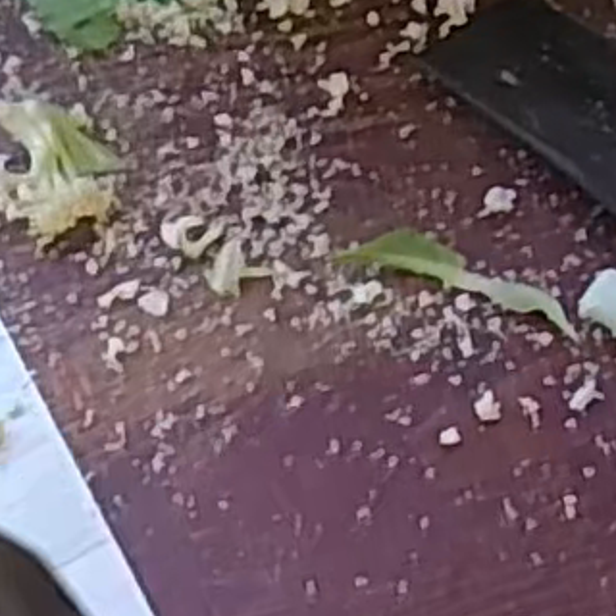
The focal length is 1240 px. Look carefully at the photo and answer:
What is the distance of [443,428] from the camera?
0.466m

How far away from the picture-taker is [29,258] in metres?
0.511

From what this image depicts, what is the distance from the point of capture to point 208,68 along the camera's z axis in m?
0.558

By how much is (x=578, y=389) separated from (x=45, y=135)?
242 millimetres

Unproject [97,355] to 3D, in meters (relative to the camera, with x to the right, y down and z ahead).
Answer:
(-0.081, 0.018, 0.489)

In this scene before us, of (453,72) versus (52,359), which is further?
(453,72)

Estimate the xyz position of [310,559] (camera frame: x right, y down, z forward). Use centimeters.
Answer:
(0.2, 8.8, 44.6)

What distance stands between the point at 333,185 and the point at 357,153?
0.020 meters

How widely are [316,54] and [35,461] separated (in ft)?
0.725

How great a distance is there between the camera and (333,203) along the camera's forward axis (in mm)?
520

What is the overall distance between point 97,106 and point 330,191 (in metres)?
0.113

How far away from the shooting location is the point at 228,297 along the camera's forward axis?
499 millimetres

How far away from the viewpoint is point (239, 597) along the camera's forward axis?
44.1 centimetres

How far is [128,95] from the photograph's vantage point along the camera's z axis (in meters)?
0.552

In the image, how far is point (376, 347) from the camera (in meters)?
0.486

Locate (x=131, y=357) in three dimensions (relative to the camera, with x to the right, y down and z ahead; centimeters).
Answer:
(-6.8, 1.8, 48.8)

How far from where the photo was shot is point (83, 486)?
0.461 m

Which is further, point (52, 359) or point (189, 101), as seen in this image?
point (189, 101)

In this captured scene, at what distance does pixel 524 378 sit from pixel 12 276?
208 millimetres
